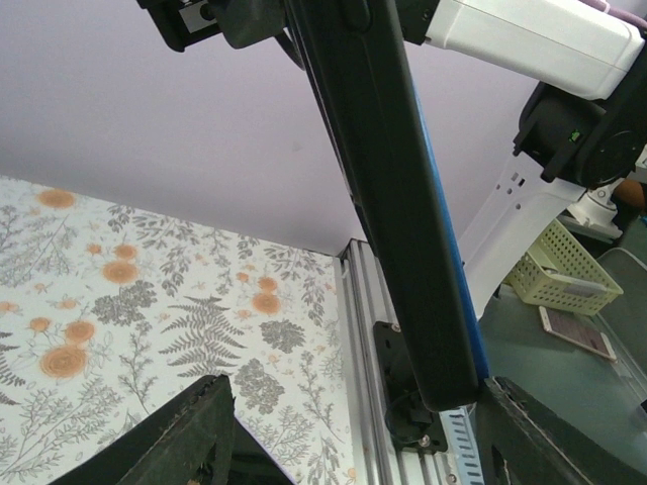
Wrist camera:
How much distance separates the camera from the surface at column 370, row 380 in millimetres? 582 mm or so.
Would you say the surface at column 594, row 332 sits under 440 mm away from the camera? no
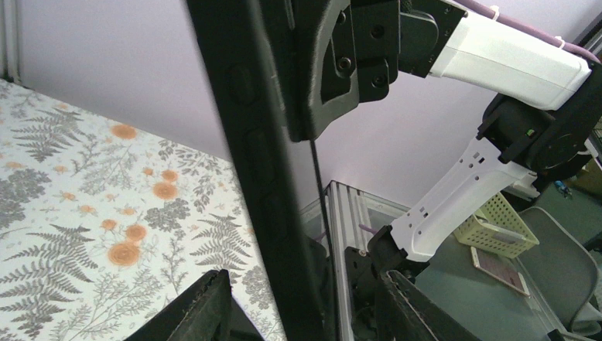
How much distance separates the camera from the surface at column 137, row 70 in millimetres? 679 mm or so.
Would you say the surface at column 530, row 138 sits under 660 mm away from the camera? yes
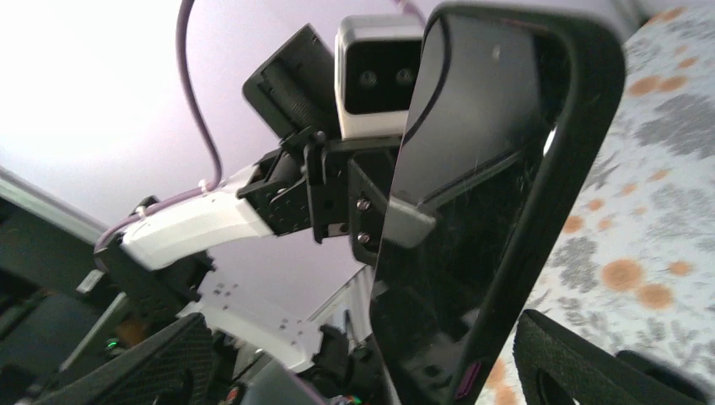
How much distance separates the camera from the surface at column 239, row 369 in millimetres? 1093 mm or so.
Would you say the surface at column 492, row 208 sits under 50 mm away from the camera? no
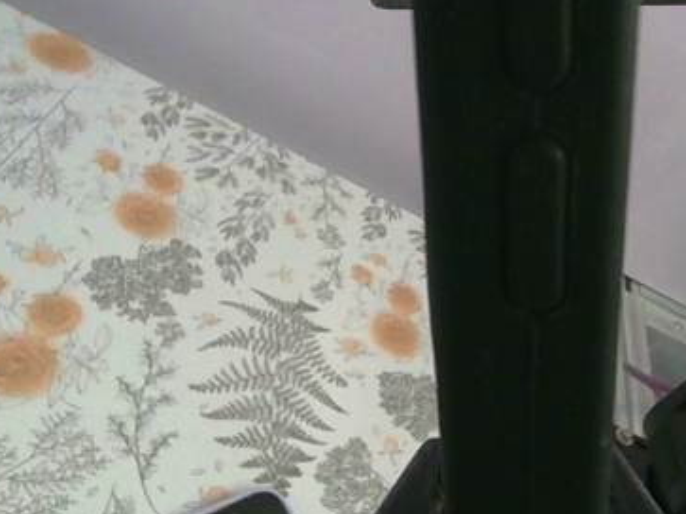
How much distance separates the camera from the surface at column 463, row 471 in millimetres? 62 mm or so.
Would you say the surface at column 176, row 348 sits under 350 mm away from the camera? no
